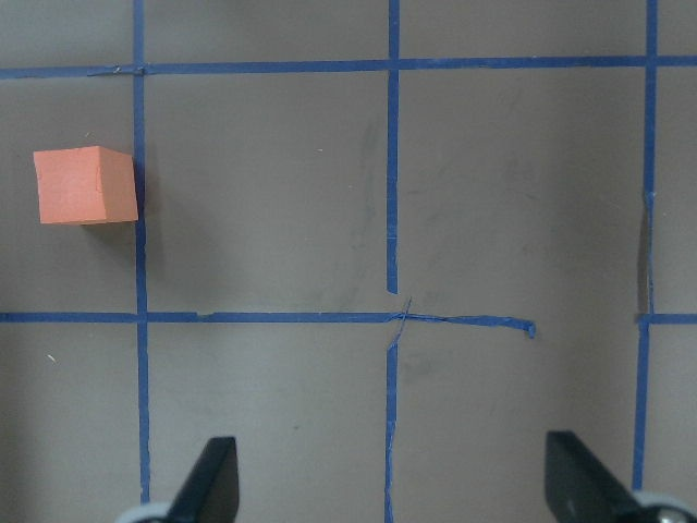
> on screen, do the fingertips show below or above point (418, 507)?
above
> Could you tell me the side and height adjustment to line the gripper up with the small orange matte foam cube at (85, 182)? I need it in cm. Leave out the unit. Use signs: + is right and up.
(-24.0, +9.8)
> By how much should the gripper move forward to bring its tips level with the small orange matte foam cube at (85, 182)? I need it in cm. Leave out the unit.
27.8
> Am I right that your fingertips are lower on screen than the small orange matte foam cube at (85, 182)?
yes
